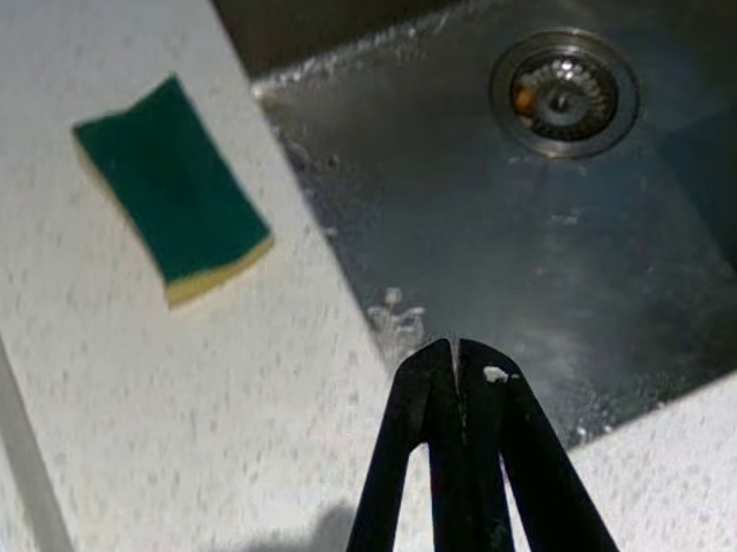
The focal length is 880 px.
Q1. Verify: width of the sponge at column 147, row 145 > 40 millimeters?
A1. yes

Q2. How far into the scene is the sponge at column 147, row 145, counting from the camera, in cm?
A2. 41.7 centimeters

